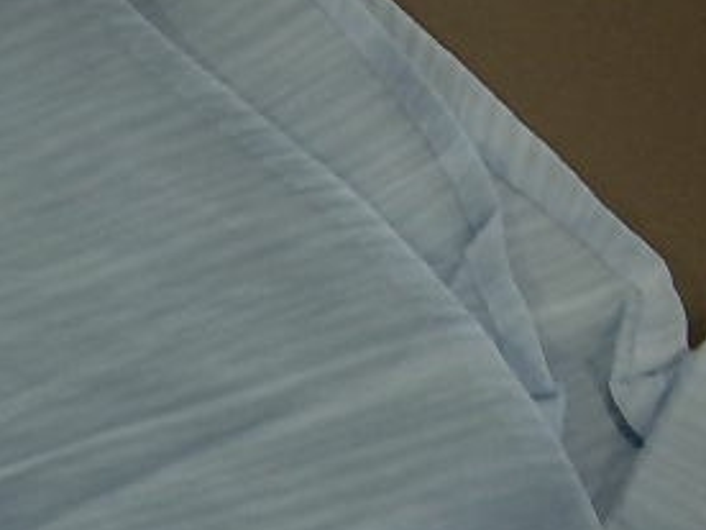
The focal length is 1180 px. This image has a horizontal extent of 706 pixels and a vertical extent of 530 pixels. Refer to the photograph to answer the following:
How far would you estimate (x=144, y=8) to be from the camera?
288 mm

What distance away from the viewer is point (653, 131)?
29.1cm

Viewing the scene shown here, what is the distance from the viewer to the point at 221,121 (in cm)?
29.2

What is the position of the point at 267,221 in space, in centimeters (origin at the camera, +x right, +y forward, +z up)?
(-2.1, 29.4, 1.1)

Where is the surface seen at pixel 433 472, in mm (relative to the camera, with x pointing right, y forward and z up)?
(19, 300, -51)

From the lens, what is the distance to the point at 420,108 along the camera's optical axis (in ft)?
0.95

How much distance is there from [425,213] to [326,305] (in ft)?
0.11

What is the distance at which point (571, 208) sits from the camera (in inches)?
11.49

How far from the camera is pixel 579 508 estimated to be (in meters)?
0.30

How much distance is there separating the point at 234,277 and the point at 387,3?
0.08 meters

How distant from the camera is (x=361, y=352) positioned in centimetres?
29.7

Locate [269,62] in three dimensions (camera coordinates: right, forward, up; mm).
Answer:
(-20, 290, 50)

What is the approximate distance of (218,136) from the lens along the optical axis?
29.3 centimetres

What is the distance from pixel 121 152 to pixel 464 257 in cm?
8.9

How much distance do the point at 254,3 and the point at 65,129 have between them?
57 mm

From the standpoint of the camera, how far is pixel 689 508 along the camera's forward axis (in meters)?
0.30

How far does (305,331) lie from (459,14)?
0.09m

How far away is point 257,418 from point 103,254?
57mm
